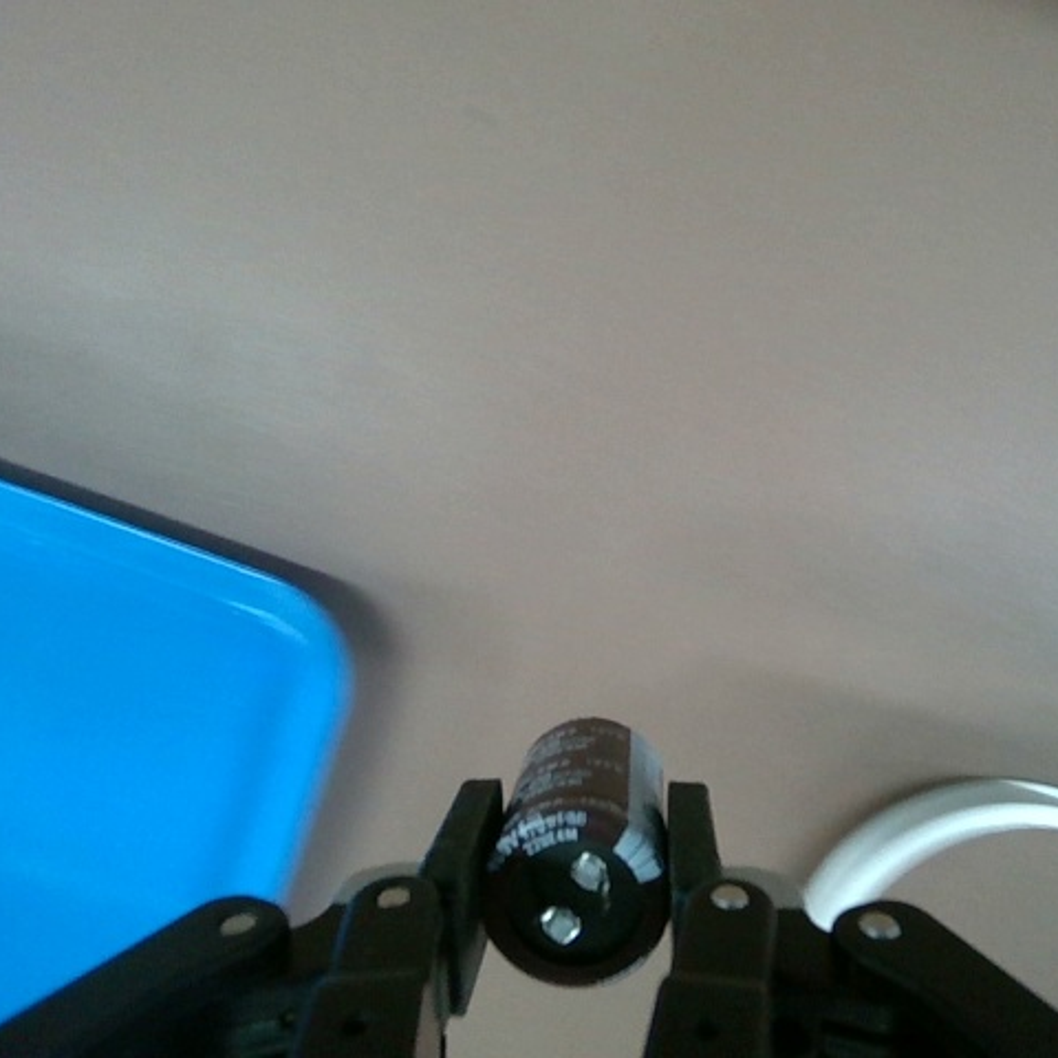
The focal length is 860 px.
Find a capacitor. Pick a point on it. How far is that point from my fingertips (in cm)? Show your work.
Where the fingertips would meet: pixel (581, 861), depth ≈ 16.4 cm
Capacitor: pixel (576, 871), depth ≈ 13.2 cm
Ahead = object depth - fingertip depth = 13.2 - 16.4 = -3.2 cm
Right of the fingertips ≈ 0.1 cm
Down from the fingertips ≈ -1.0 cm
Total distance = √(ahead² + right² + down²) = √((-3.2)² + 0.1² + (-1.0)²) = 3.4 cm
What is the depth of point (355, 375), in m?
0.31
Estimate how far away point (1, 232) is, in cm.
30.6
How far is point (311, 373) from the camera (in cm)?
31.2
